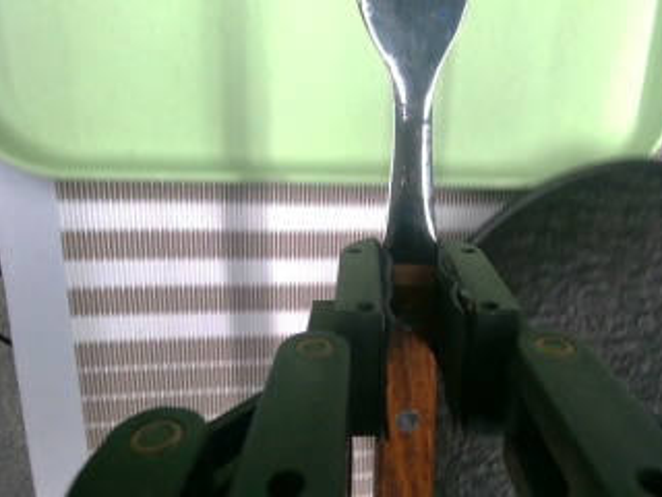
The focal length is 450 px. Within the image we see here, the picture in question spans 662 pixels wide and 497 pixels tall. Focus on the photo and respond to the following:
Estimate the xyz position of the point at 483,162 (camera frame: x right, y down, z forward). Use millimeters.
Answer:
(64, -36, 185)

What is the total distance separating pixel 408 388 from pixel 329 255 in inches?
4.06

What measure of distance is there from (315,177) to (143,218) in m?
0.07

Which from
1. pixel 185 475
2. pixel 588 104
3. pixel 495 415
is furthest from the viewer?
pixel 588 104

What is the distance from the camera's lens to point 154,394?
0.20 metres

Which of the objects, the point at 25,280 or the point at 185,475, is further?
the point at 25,280

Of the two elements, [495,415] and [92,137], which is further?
[92,137]

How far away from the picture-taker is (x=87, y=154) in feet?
0.55

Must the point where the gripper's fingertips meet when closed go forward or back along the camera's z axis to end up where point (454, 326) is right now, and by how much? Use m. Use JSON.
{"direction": "back", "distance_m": 0.032}

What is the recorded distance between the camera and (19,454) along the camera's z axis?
3.044 ft

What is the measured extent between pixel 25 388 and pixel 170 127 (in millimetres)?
122

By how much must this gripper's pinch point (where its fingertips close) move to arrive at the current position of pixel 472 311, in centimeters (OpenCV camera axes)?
(0.5, 0.4, -3.8)

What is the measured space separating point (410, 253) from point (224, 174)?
0.10 meters

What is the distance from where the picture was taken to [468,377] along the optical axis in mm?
74

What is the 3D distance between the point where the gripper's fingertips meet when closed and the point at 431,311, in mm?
21

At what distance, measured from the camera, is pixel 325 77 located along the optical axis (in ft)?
0.56

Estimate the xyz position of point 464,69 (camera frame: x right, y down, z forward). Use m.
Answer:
(0.054, -0.072, 0.175)

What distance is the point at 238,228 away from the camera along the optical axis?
183mm

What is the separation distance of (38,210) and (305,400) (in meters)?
0.16

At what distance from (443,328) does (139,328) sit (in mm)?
145

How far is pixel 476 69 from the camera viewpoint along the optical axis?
0.18 meters

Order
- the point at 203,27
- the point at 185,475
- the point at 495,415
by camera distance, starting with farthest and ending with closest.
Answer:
the point at 203,27, the point at 495,415, the point at 185,475

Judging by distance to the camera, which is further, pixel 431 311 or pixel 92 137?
pixel 92 137

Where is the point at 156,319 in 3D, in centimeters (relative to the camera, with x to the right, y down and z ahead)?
(-7.0, 2.9, 18.9)

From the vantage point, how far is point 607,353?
209mm

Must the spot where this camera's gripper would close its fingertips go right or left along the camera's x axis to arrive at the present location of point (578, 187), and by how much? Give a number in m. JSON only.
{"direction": "right", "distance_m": 0.080}

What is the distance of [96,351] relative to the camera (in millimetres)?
190
